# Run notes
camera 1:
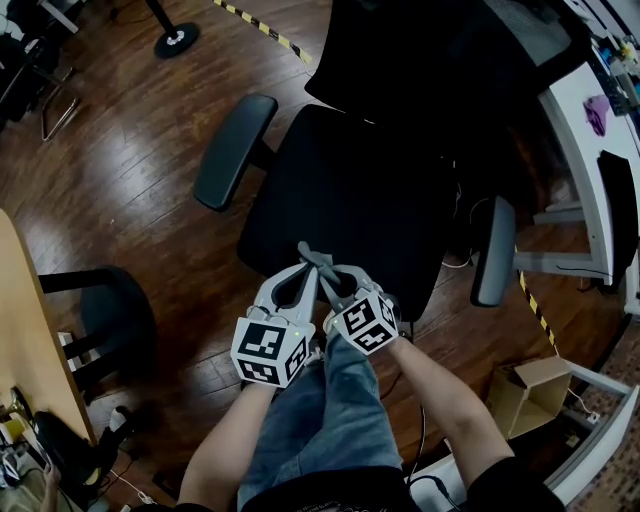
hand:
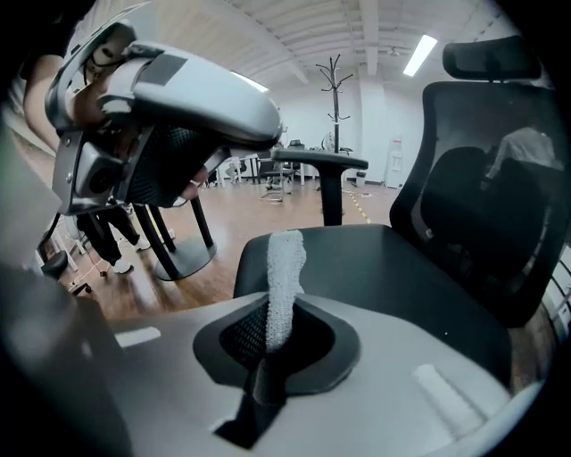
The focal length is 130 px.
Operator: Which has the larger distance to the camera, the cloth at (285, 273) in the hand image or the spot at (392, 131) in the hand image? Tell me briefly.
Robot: The spot at (392, 131) in the hand image lies farther out.
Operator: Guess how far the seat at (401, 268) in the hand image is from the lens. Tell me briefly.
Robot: I'd say 0.21 m.
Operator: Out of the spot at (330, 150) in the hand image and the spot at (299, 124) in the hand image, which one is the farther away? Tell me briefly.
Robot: Probably the spot at (299, 124) in the hand image.
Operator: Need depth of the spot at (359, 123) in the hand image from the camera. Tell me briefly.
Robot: Roughly 2.46 m.
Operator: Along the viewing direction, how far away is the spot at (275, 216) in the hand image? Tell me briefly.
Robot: About 1.61 m from the camera.
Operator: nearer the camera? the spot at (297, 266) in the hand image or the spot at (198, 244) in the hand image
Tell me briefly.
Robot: The spot at (297, 266) in the hand image is nearer the lens.
